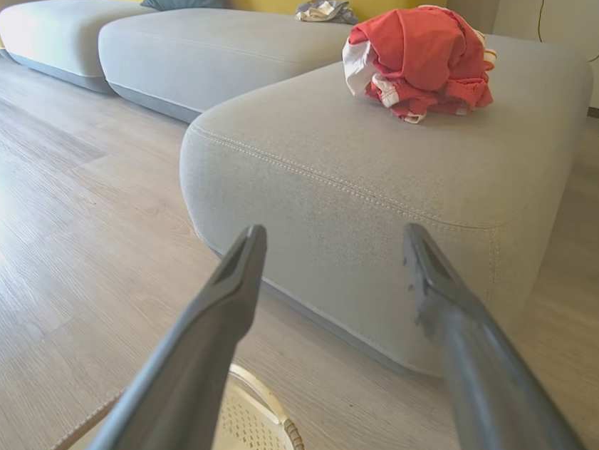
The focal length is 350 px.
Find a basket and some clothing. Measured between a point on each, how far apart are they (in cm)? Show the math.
Basket: pixel (255, 425), depth ≈ 41.6 cm
Clothing: pixel (422, 60), depth ≈ 45.7 cm
Gap in the image plane ≈ 50.2 cm
Depth gap = 45.7 − 41.6 = 4.1 cm
Total distance = √(gap in the image plane² + depth gap²) = √(50.2² + 4.1²) = 50.4 cm
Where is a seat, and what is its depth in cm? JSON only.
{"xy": [355, 160], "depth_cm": 43.1}
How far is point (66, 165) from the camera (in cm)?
107.2
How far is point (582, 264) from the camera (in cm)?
78.4
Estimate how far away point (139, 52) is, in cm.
121.2
